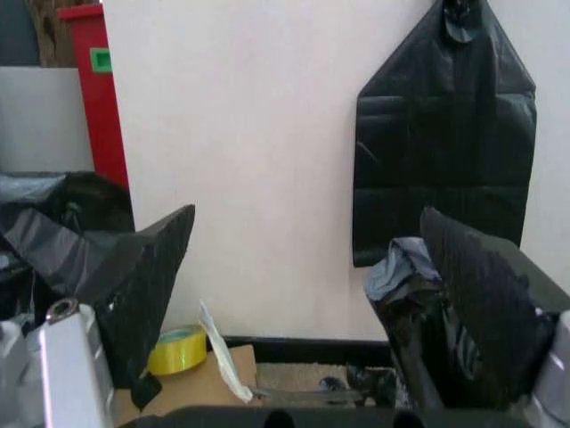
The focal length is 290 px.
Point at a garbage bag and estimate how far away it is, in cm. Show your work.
Position in the image: (446, 113)
Edges: (355, 133), (534, 133)
Span in the image = 534 - 355 = 179 px
Actual span: about 30.4 cm
Depth = focal length * actual span / span in the image = 290 * 30.4 / 179 = 49.3 cm
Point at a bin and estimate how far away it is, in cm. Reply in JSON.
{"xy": [85, 20], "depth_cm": 63.7}
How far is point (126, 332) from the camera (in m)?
0.08
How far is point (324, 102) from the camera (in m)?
0.52
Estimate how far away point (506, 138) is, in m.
0.49
